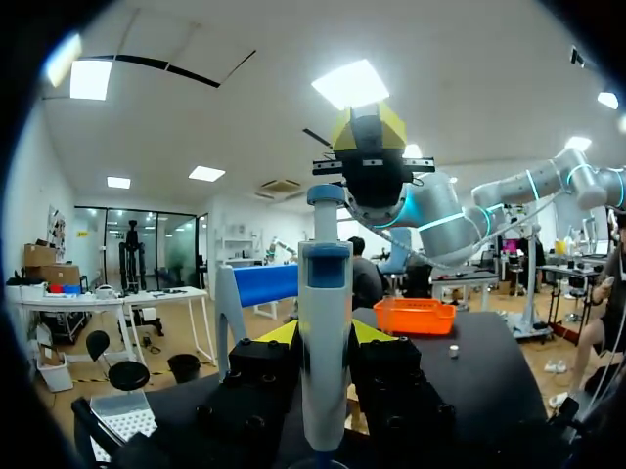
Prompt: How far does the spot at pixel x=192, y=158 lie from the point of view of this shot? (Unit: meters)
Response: 2.668 m.

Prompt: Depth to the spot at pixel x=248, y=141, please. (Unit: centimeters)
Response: The spot at pixel x=248, y=141 sits about 251.4 cm away.

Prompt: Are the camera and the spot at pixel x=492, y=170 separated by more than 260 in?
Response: No.

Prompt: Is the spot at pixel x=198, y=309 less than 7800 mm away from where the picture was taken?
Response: Yes.

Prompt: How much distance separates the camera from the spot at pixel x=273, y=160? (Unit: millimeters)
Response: I'd say 3198 mm.

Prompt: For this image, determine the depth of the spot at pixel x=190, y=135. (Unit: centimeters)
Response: 204.6 cm, roughly.

